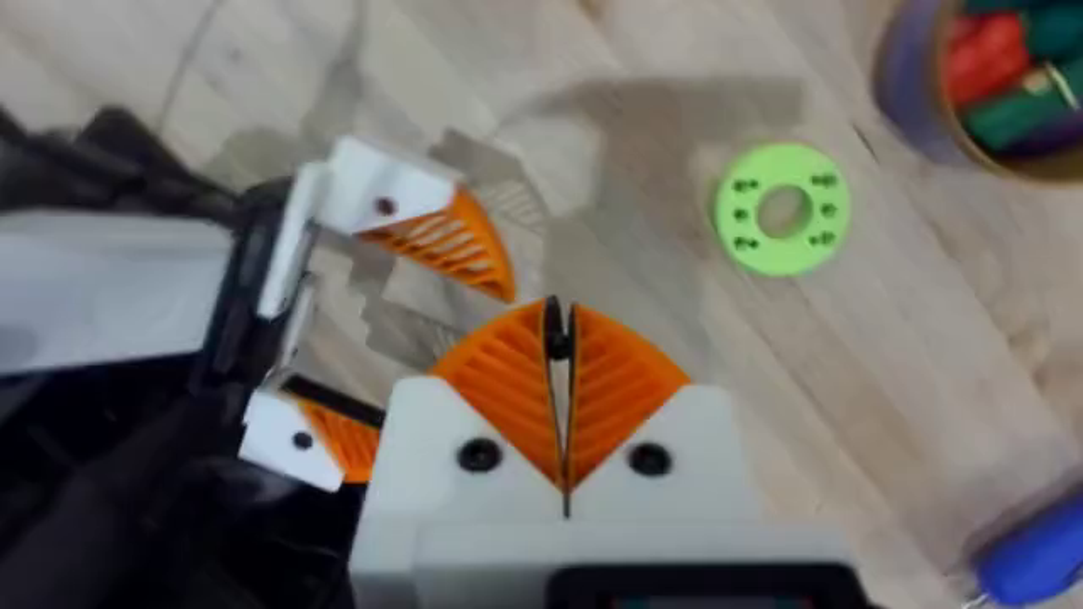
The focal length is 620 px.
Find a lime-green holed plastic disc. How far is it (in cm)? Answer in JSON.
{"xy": [775, 166], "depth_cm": 41.0}
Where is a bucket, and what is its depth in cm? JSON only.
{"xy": [911, 95], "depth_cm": 35.5}
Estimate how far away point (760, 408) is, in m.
0.479
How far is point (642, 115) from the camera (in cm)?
42.4
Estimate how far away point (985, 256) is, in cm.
43.8
